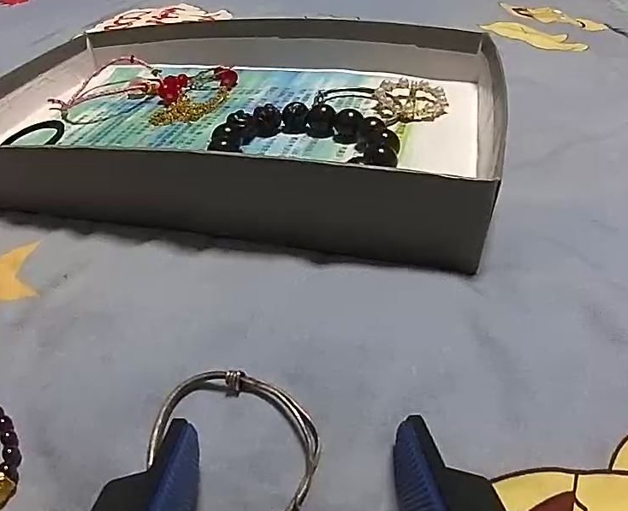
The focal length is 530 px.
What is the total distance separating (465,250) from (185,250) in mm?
96

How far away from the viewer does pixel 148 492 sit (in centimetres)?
8.7

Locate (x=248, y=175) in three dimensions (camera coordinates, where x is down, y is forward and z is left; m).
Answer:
(-0.026, 0.167, 0.021)

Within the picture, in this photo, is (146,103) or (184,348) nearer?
(184,348)

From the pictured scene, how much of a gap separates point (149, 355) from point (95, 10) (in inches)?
22.37

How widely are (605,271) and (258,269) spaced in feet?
0.396

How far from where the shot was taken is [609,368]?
13.3 cm

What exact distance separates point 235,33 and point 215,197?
206mm

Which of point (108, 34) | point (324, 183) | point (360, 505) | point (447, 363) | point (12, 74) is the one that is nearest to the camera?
point (360, 505)

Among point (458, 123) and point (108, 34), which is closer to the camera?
point (458, 123)

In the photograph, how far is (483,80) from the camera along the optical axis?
0.934 feet

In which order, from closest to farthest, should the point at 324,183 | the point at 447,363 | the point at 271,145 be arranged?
the point at 447,363
the point at 324,183
the point at 271,145

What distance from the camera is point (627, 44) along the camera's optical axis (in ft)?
1.450

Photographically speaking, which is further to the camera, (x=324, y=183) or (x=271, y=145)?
(x=271, y=145)

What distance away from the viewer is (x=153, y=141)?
0.261m

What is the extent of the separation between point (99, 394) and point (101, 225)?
8.0cm

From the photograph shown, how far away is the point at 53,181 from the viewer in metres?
0.195

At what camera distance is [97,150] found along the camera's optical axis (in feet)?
0.583

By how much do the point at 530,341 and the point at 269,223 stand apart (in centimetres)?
9.2

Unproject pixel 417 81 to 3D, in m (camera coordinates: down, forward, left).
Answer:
(-0.107, 0.307, -0.063)

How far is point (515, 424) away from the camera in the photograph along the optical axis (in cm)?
12.3

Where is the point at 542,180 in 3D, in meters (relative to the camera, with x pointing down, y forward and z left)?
(-0.035, 0.217, -0.101)

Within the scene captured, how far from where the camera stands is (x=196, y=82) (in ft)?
1.075
